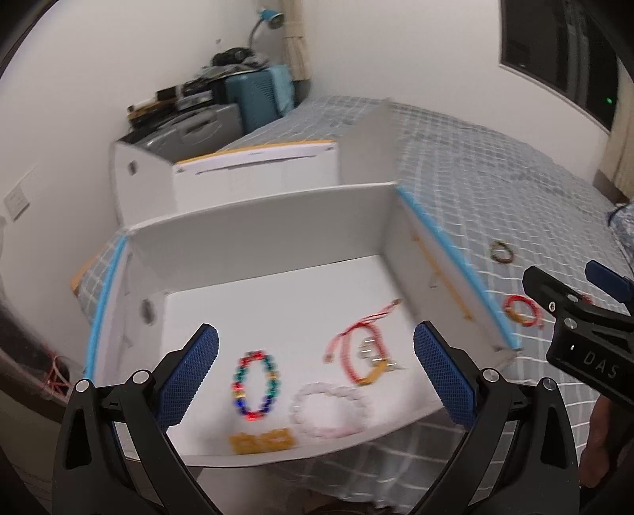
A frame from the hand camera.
farther from lens, the spot at [505, 344] or the spot at [150, 334] - The spot at [150, 334].
camera range to the spot at [288, 306] - 30 cm.
the spot at [316, 317] depth from viewpoint - 29 cm.
depth gap the spot at [344, 128] vs the spot at [270, 148] - 40 cm.
the spot at [143, 162] camera depth - 28 cm.
the spot at [316, 317] / the spot at [505, 344] distance - 21 cm.
